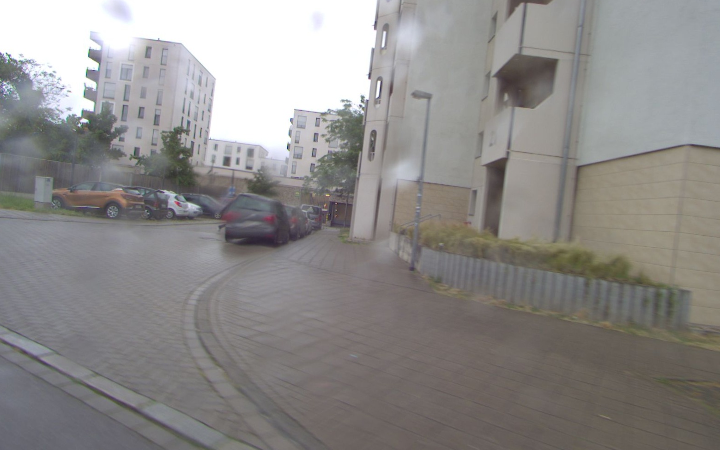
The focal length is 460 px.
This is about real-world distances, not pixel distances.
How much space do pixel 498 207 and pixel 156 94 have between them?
63.8 metres

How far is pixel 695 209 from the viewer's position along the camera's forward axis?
8193 millimetres

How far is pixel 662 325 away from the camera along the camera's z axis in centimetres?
791

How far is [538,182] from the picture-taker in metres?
11.9

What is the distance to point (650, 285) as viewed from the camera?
7977 mm

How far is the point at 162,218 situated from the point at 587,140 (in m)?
20.5

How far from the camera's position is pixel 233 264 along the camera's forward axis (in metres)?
10.3

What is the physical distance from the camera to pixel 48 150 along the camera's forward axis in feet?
139

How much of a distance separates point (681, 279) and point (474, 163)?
46.0ft

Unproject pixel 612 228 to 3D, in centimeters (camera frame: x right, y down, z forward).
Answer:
(563, 6, 1027)

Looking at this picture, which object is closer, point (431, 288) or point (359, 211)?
point (431, 288)

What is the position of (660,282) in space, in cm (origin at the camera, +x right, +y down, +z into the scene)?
(556, 101, 857)

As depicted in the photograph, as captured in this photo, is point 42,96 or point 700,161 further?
point 42,96

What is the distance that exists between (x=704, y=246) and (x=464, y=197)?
13.8m

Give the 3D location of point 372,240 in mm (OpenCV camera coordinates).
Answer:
(621, 713, 22874)

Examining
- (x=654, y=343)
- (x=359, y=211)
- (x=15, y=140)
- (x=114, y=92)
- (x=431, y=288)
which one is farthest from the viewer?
(x=114, y=92)

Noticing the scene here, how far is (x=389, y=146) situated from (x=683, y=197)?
47.6ft

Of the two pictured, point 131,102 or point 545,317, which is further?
point 131,102

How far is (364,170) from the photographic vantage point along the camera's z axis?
23518 mm

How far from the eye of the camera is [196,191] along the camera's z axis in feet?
132

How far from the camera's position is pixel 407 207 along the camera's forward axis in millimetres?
21767

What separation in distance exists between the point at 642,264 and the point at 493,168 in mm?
5667

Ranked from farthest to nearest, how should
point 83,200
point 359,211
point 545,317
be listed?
point 359,211 > point 83,200 > point 545,317
